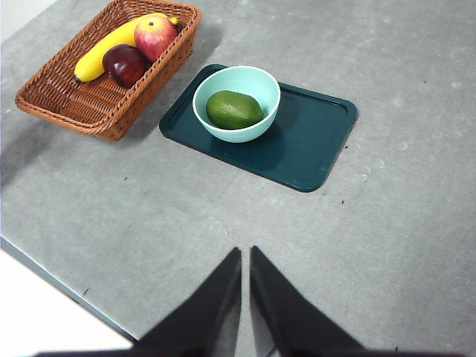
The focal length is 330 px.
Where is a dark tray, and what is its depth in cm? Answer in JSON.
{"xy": [312, 141], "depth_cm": 46.3}
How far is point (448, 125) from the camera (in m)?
0.451
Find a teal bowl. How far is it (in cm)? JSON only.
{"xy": [236, 78], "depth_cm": 48.6}
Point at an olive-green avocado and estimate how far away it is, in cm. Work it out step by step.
Location: (234, 109)
Edge pixels: (207, 110), (261, 110)
Span in the image = 261 - 207 = 54 px
Physical span: about 7.5 cm
Distance = focal length * physical span / span in the image = 330 * 7.5 / 54 = 45.8 cm
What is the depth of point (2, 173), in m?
0.514
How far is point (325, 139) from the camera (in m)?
0.462
